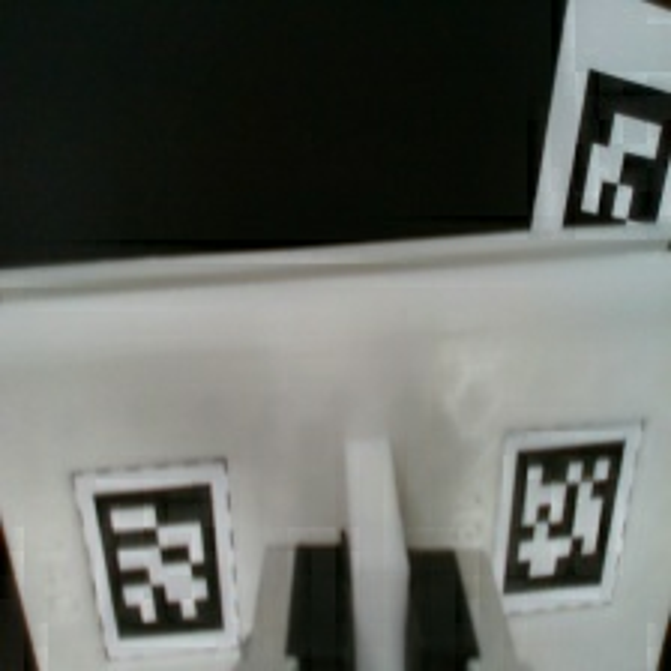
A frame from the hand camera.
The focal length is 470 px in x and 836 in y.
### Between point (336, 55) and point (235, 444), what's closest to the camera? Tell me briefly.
The closer one is point (235, 444).

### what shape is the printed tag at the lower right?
It's roughly rectangular, looking a bit slanted from this angle.

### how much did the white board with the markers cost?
Can't tell the cost of the board from a photo.

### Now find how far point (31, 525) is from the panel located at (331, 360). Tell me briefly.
Roughly 7.4 cm in a straight line.

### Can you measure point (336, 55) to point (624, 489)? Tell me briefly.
About 10.2 cm, straight-line.

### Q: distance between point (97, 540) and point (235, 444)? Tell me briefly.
3.7 cm

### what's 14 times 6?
84

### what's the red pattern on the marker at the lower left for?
The pattern on that marker is black and white, not red.

